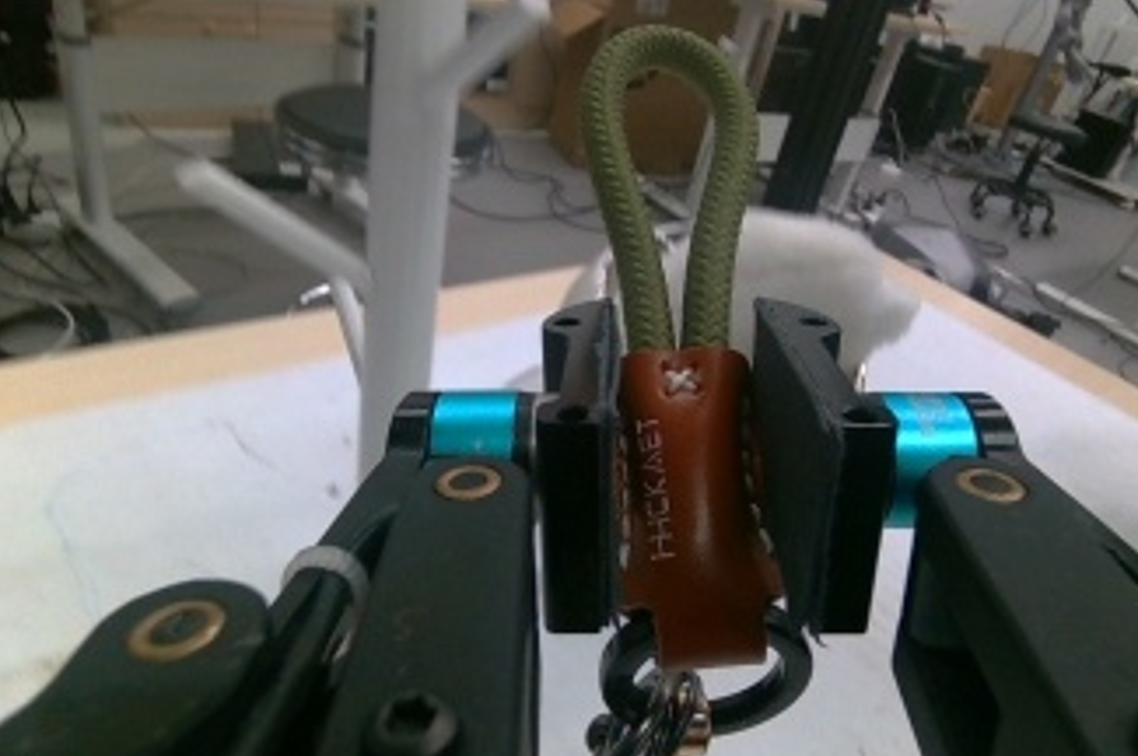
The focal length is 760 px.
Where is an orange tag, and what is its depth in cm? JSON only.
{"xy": [702, 579], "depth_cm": 8.9}
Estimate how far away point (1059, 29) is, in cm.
383.9
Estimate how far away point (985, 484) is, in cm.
7.3
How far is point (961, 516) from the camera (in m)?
0.068
